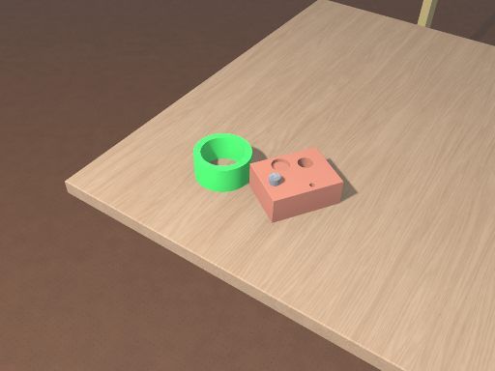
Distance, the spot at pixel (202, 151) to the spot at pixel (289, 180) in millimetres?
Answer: 167 millimeters.
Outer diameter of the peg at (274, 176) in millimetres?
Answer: 18 millimeters.
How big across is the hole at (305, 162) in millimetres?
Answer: 26 millimeters.
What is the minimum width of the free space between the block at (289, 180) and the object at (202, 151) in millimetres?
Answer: 6 millimeters.
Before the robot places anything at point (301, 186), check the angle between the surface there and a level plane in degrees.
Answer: 0°.
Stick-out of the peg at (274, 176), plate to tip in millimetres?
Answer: 12 millimeters.
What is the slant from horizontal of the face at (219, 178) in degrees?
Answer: 90°.
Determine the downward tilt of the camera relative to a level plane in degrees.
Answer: 43°.
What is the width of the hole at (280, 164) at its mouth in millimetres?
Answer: 31 millimeters.
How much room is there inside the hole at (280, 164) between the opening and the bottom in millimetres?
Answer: 7 millimeters.
